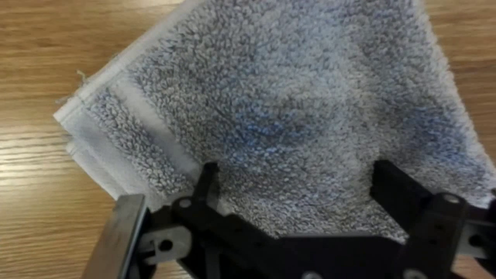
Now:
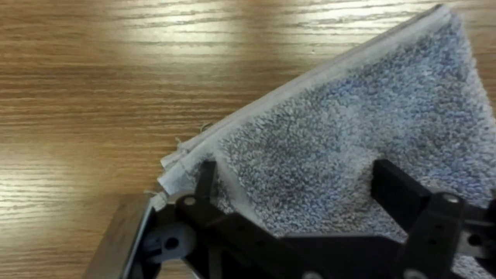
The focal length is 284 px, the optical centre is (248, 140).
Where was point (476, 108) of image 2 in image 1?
out of view
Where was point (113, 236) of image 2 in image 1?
on the gripper
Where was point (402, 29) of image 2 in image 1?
out of view
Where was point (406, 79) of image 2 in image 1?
out of view
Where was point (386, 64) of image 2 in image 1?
out of view
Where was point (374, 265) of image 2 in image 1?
on the gripper
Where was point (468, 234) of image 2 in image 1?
on the gripper
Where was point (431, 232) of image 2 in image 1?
on the gripper
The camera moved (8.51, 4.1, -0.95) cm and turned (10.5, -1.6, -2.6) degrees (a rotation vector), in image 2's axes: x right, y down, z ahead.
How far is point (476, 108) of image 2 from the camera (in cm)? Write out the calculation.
Same point in image 1: out of view, so can't triangulate
Depth by eye: about 15.3 cm
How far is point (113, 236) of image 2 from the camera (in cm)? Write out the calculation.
Same point in image 1: it moves with the camera, so can't triangulate
Depth by eye: about 9.2 cm
